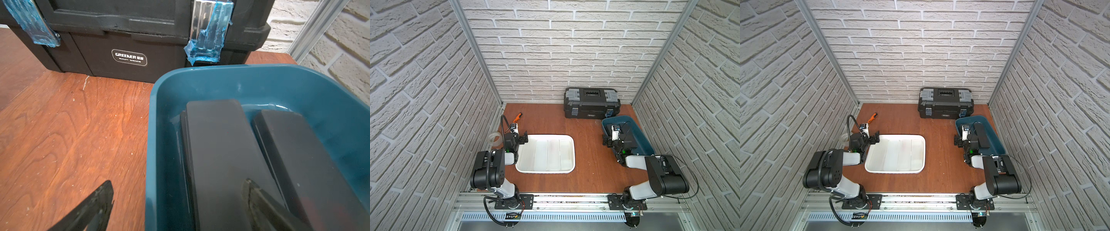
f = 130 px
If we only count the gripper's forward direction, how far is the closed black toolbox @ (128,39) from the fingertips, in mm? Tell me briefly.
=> That'd be 149 millimeters.
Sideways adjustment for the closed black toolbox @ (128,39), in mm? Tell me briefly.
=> Approximately 74 millimeters left.
